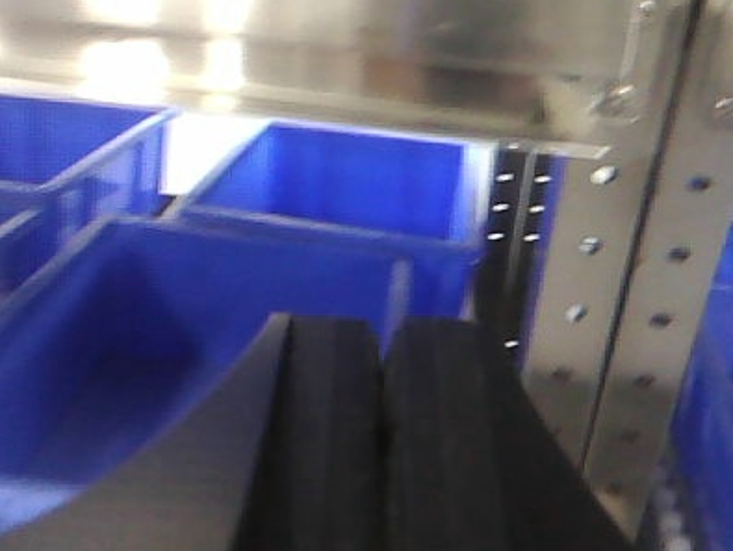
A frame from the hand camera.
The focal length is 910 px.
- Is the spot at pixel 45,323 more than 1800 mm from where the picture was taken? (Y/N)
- N
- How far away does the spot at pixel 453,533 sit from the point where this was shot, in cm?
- ~8.3 cm
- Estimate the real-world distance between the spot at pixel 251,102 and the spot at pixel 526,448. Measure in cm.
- ~30.3 cm
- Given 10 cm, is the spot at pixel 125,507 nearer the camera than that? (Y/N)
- Y
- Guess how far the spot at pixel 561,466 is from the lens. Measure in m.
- ~0.094 m
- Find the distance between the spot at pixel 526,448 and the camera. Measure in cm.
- ~9.6 cm
